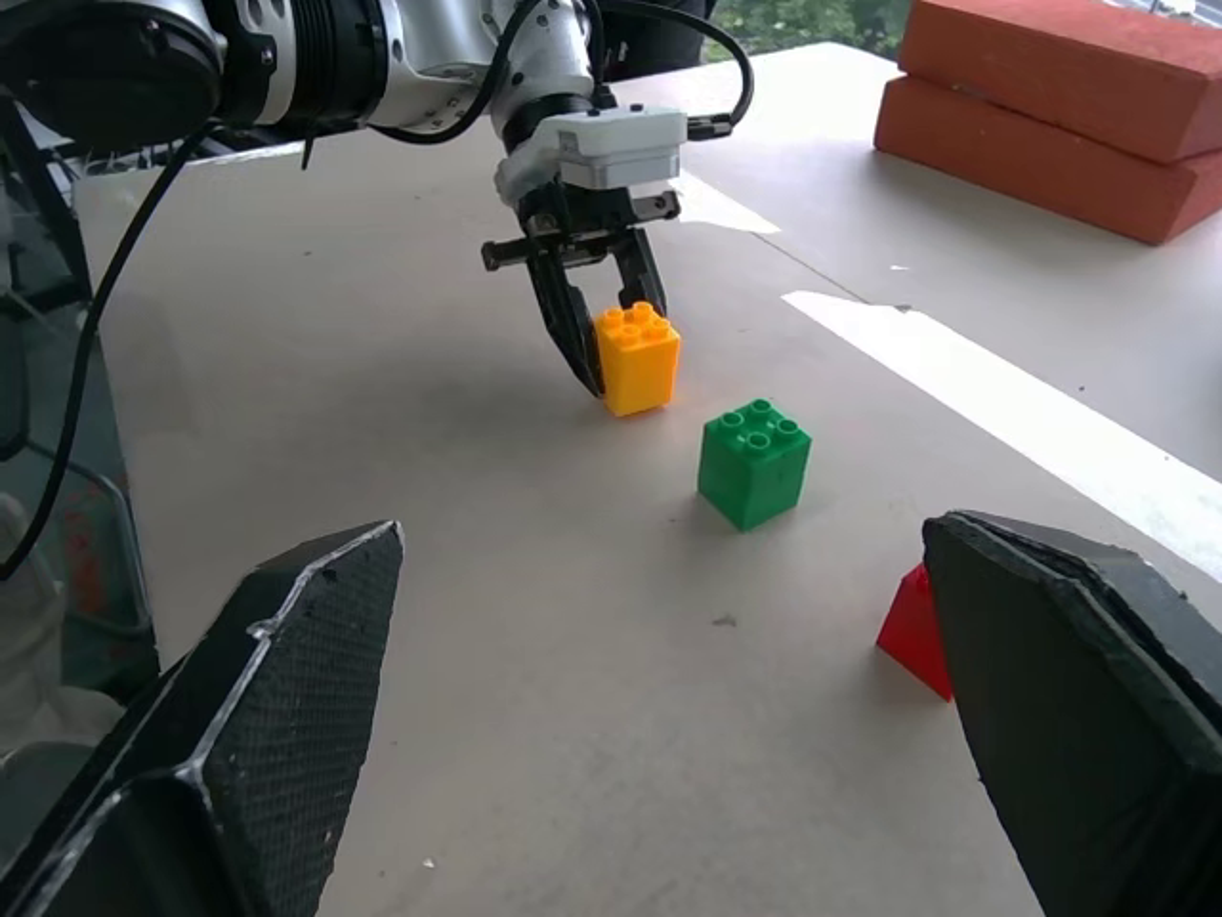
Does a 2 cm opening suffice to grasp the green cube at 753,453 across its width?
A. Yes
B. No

B. No

